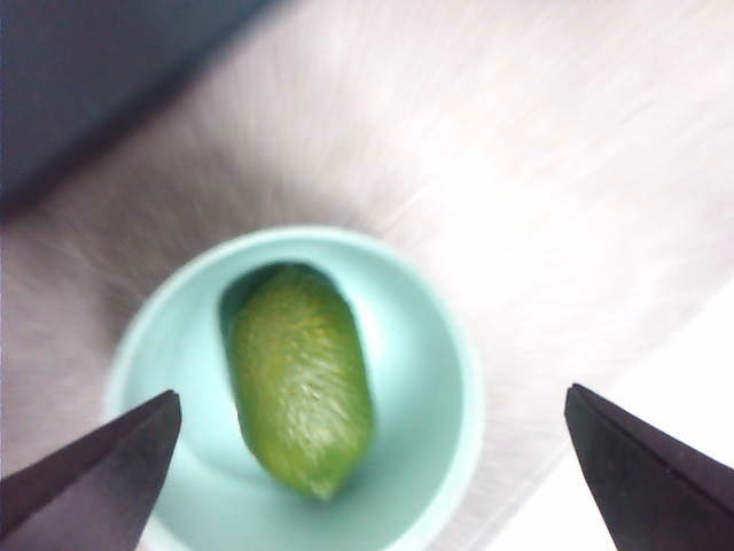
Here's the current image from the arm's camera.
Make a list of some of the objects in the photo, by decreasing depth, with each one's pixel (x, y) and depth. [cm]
- dark black object: [76, 74]; 20.8 cm
- light teal bowl: [424, 378]; 20.3 cm
- green avocado: [304, 403]; 18.0 cm

